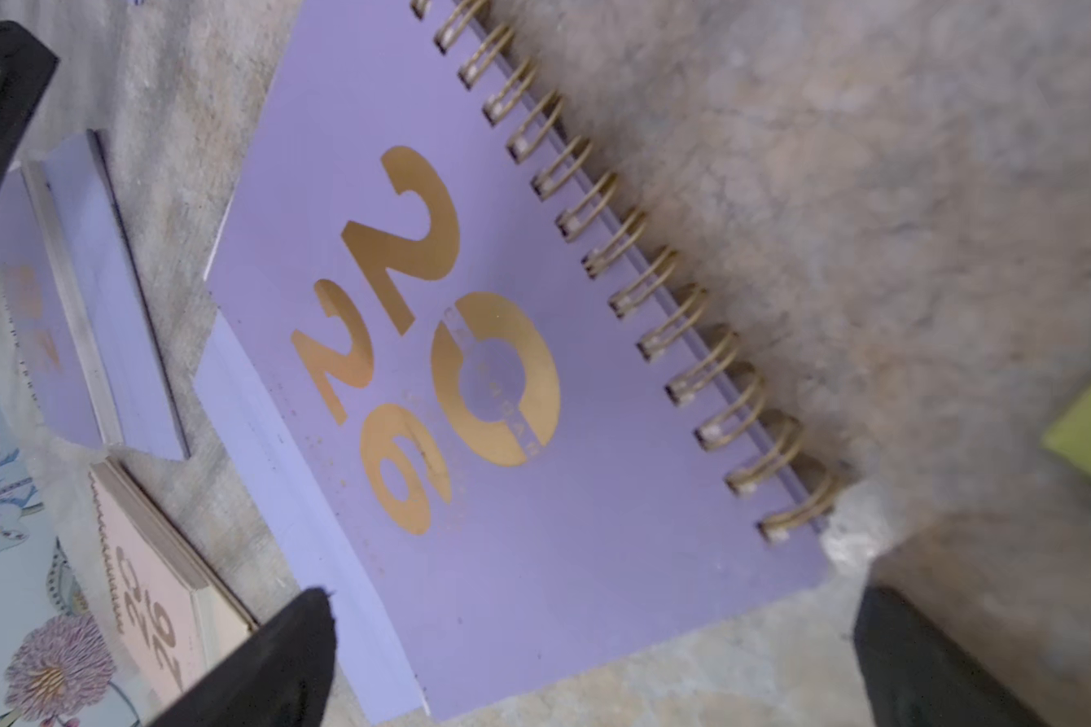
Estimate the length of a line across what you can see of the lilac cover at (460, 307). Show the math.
Actual size: about 16.0 cm
Endpoints: (303, 5), (639, 649)
Apparent size = sqrt((639 - 303)^2 + (649 - 5)^2) = 726 px
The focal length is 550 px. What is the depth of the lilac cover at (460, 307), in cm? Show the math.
Distance = focal length * actual size / apparent size = 550 * 16.0 / 726 = 12.1 cm
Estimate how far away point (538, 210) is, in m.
0.106
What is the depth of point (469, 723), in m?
0.181
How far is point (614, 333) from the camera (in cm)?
10.3
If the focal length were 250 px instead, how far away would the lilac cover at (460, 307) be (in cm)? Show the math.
Distance = focal length * actual size / apparent size = 250 * 16.0 / 726 = 5.5 cm
